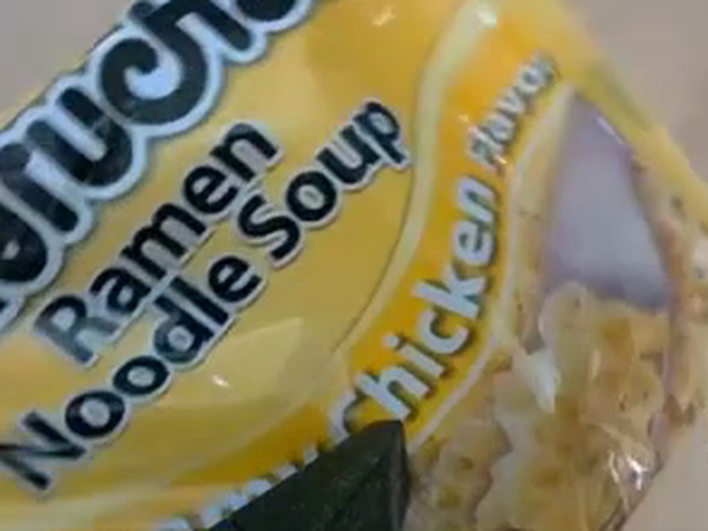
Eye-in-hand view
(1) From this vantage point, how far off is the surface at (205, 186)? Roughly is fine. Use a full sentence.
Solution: Along the camera's viewing axis, the surface at (205, 186) is 12 centimeters out.
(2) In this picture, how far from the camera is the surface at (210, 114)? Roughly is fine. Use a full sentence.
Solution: The surface at (210, 114) has a depth from the camera of 12 centimeters.
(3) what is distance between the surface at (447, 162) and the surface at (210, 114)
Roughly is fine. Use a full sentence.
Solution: The real-world distance between the surface at (447, 162) and the surface at (210, 114) is approximately 4 centimeters.
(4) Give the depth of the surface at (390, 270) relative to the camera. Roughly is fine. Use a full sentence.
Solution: From the viewpoint of this photo, the surface at (390, 270) is 12 centimeters away.
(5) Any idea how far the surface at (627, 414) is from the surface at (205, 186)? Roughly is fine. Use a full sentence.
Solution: The Euclidean distance from the surface at (627, 414) to the surface at (205, 186) measures 7 centimeters.
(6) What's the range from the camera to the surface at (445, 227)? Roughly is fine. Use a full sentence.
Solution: Relative to the camera, the surface at (445, 227) sits at a depth of 12 centimeters.
